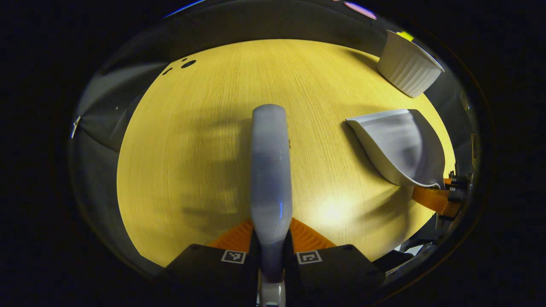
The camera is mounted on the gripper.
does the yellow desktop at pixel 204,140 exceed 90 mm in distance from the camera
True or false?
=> True.
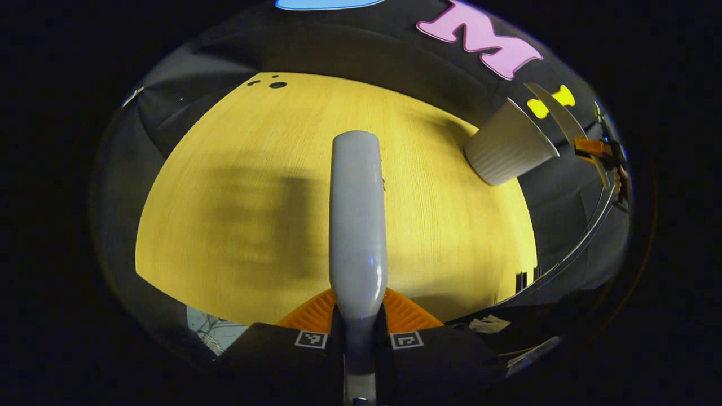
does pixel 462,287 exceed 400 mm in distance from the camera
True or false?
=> False.
